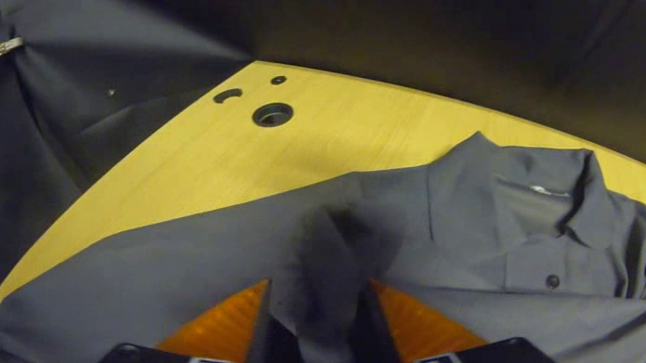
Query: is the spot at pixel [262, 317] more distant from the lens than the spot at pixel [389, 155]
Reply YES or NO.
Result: NO
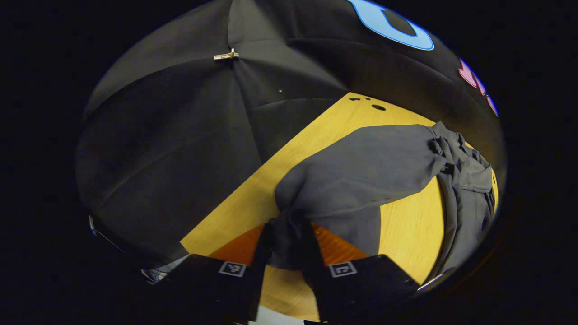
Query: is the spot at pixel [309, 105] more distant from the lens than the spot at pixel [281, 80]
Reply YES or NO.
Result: YES
